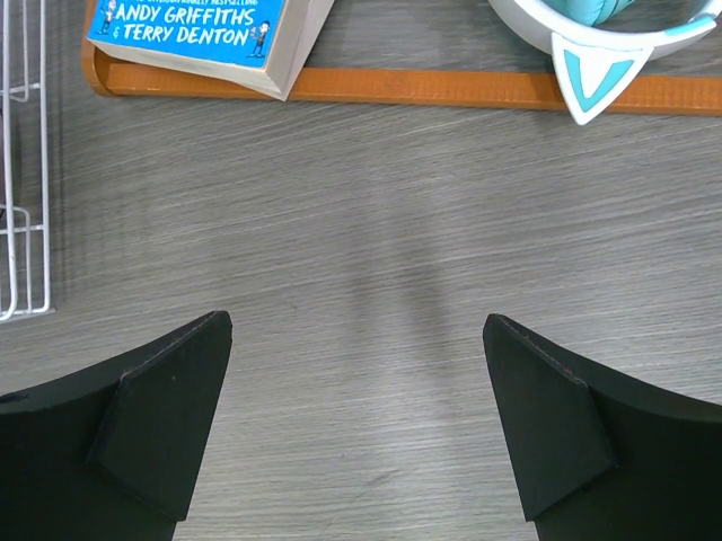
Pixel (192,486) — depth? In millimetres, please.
It's 119 mm away.
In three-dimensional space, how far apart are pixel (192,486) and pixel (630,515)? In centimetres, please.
About 10.4 cm apart.
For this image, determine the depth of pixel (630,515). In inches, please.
Roughly 2.8 in.
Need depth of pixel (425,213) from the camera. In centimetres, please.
It's 29.3 cm away.
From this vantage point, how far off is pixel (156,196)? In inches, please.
13.1 in from the camera.
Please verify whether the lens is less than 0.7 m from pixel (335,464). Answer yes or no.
yes
